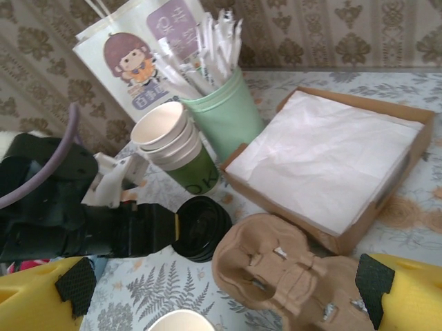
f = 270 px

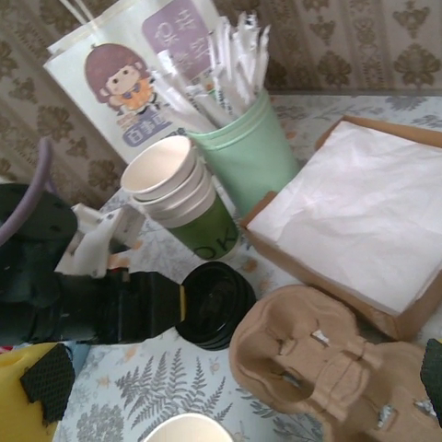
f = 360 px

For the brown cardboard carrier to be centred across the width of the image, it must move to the left.
